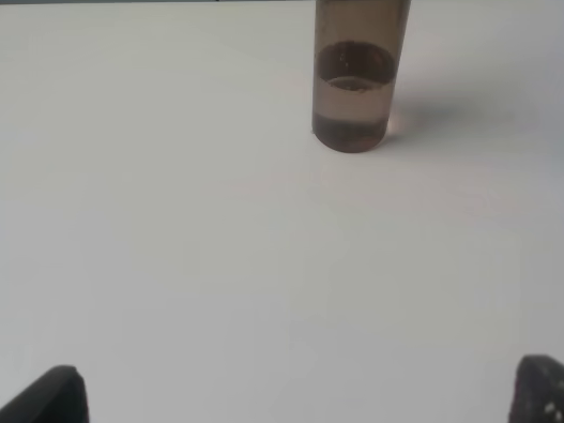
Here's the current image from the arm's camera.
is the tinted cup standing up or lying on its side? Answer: it's standing upright.
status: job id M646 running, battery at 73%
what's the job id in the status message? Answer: it's M646
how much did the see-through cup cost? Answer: can't tell from the photo
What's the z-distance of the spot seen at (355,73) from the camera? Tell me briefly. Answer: Depth: 0.460 metres.
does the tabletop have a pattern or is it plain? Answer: plain, no pattern
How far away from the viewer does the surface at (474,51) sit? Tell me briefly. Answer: Its depth is about 0.603 metres.
